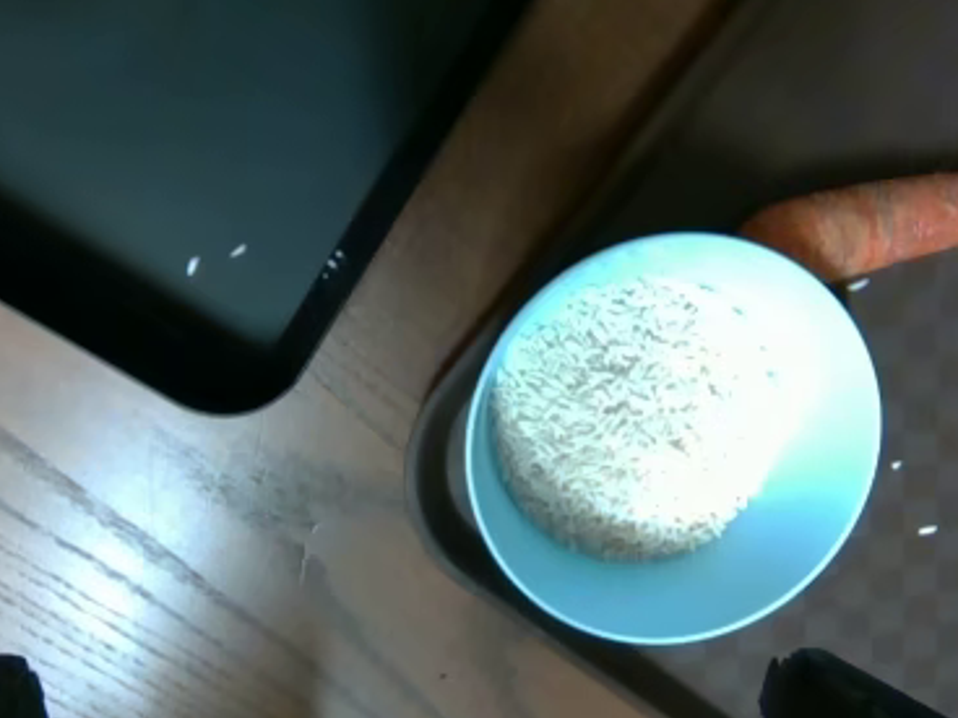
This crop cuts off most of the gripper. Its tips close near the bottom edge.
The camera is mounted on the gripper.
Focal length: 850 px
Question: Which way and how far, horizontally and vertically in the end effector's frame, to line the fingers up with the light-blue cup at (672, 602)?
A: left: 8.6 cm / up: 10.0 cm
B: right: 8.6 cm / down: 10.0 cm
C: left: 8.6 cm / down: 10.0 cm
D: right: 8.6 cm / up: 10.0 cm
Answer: B: right: 8.6 cm / down: 10.0 cm

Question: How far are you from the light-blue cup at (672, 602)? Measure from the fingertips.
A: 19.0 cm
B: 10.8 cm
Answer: A: 19.0 cm

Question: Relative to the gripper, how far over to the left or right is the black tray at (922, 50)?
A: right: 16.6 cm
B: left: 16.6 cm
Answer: A: right: 16.6 cm

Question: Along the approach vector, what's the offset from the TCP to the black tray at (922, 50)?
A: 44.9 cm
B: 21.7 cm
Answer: B: 21.7 cm

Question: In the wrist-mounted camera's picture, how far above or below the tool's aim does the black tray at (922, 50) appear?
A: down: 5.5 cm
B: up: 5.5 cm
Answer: B: up: 5.5 cm

